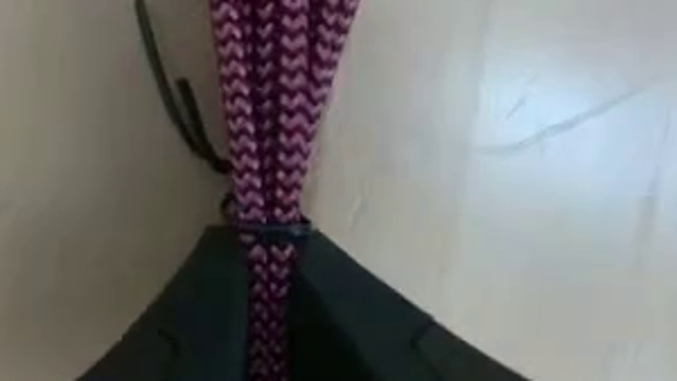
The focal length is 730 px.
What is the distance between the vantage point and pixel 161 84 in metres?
0.100

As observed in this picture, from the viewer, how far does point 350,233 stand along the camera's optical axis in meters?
0.122

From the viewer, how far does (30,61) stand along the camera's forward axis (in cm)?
9.1

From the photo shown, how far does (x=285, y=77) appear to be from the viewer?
0.304ft

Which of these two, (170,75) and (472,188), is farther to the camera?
(472,188)

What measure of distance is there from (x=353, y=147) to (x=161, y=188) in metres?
0.032

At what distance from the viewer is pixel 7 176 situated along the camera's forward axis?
0.092 meters

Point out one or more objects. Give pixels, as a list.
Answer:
- thin black tie (260,228)

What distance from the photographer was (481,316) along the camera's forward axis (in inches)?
5.50

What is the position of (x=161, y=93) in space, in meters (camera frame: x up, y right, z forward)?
(0.014, -0.025, 0.101)

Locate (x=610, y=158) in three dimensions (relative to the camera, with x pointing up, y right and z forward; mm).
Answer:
(6, 50, 148)

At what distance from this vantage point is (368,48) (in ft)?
0.382

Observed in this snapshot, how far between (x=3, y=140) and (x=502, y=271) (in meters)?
0.090

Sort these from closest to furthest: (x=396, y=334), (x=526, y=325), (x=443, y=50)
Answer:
(x=396, y=334)
(x=443, y=50)
(x=526, y=325)

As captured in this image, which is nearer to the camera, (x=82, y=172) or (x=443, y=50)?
(x=82, y=172)

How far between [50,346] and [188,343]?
4.2 centimetres

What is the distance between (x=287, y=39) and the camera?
92 mm

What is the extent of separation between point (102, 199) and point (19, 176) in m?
0.012
